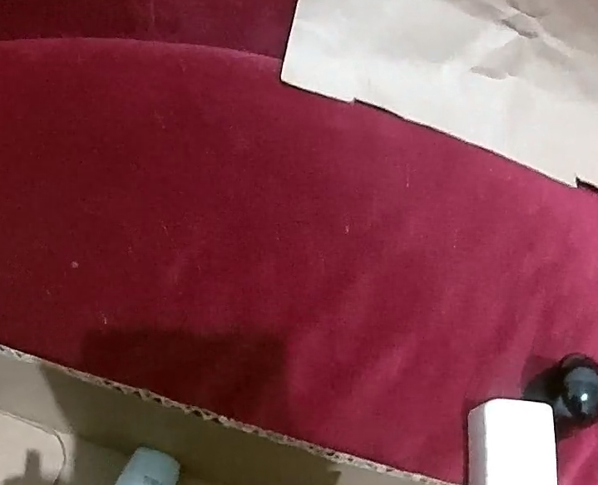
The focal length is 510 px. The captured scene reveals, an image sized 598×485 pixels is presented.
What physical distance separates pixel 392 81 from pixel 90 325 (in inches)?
11.06

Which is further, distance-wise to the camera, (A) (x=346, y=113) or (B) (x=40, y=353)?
(A) (x=346, y=113)

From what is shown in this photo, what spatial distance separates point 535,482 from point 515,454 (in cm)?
1.7

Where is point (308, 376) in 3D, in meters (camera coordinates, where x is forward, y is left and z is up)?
(0.230, -0.006, -0.061)

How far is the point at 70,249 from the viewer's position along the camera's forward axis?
0.247m

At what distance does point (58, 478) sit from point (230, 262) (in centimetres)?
13.6

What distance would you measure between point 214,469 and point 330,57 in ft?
0.992

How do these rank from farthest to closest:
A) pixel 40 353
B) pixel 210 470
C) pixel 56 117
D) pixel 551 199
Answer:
pixel 551 199 → pixel 56 117 → pixel 40 353 → pixel 210 470

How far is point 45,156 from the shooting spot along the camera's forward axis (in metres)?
0.288

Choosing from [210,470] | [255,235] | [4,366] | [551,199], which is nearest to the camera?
[4,366]

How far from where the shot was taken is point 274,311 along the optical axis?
24.8cm

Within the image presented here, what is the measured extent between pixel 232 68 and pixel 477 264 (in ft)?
0.732

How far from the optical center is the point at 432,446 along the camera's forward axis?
8.75 inches

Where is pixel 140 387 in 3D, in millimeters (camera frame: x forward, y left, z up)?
(209, 69, -63)

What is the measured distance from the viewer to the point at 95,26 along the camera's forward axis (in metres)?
0.397

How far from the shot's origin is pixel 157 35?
40.5cm

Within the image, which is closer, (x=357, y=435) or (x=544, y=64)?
(x=357, y=435)

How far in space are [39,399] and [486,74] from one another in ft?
1.279

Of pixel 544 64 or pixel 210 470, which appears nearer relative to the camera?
pixel 210 470

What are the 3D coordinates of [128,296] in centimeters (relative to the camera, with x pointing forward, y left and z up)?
(23.7, 8.2, -2.5)

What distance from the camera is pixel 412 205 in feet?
1.028

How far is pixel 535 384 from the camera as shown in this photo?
24.7 centimetres

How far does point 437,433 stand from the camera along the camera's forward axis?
0.227 m
